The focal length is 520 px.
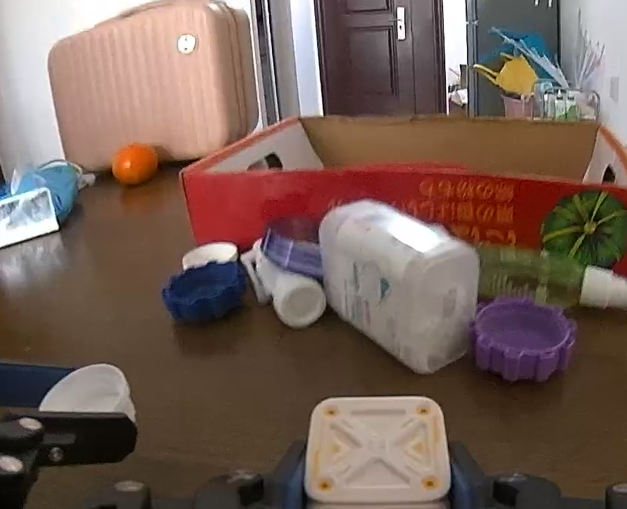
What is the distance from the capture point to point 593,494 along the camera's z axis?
164mm

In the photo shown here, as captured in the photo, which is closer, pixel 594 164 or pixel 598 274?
pixel 598 274

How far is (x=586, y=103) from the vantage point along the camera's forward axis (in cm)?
191.8

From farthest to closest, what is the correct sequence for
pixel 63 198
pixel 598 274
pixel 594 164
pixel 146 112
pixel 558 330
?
pixel 146 112, pixel 63 198, pixel 594 164, pixel 598 274, pixel 558 330

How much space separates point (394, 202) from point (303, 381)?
0.450ft

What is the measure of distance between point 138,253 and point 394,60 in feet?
15.357

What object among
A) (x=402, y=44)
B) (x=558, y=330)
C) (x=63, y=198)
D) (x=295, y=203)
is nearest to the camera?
(x=558, y=330)

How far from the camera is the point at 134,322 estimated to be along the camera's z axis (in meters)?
0.337

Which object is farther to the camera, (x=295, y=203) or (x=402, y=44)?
(x=402, y=44)

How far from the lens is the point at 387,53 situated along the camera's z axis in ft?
15.256

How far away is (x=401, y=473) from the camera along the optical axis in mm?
111

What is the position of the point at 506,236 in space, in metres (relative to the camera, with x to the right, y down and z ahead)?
(0.121, -0.014, 0.318)

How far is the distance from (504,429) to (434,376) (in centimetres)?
4.9

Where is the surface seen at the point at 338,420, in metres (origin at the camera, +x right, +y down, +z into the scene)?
(0.006, 0.041, 0.126)

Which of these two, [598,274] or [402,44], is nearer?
[598,274]

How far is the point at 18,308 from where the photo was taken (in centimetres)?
38.8

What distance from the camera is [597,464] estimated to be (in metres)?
0.177

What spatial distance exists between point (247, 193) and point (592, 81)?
2.209m

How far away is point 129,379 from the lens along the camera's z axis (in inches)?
10.91

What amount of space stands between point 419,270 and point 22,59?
12.535 feet

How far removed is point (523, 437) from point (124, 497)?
174 mm

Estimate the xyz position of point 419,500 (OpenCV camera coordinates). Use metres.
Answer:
(0.023, 0.054, 0.105)

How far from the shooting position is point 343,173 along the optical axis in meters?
0.340
